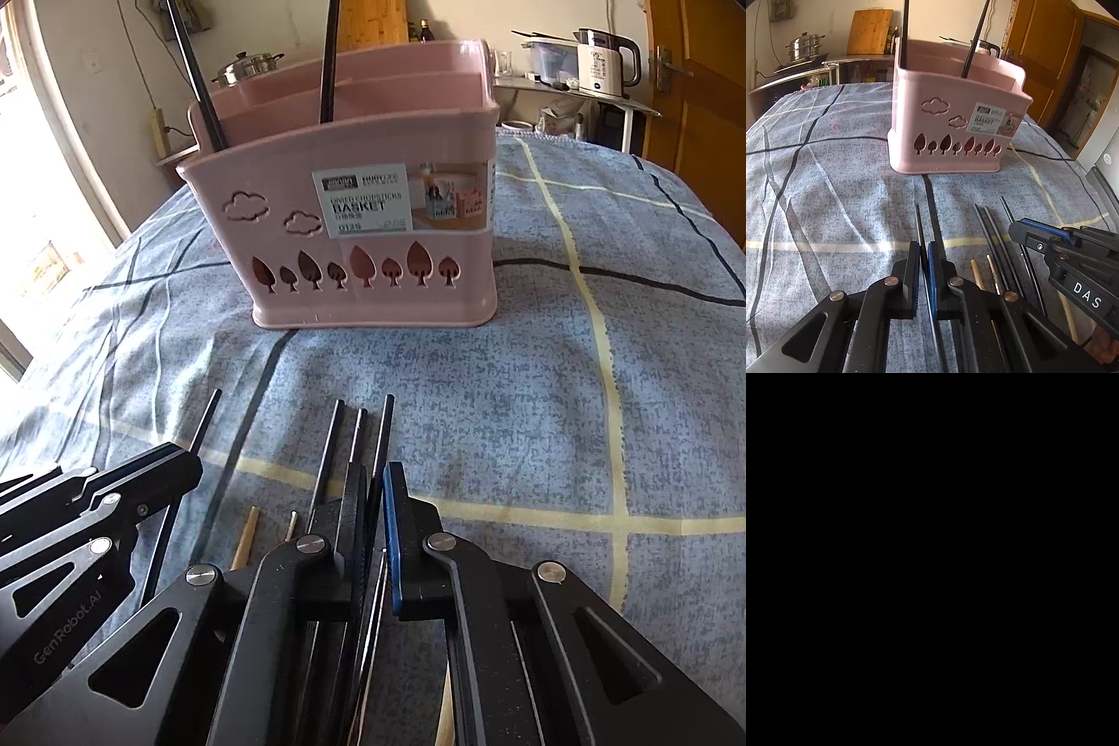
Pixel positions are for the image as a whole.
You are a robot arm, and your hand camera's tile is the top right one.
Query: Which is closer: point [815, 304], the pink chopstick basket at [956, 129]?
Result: It's point [815, 304].
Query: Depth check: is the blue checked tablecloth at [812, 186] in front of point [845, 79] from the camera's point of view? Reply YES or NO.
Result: YES.
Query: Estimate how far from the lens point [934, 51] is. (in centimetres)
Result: Approximately 17.2 centimetres.
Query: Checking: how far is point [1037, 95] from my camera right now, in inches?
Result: Looks like 49.5 inches.
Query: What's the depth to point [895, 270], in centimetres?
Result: Looks like 8.7 centimetres.
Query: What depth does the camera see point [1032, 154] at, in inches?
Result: About 11.3 inches from the camera.
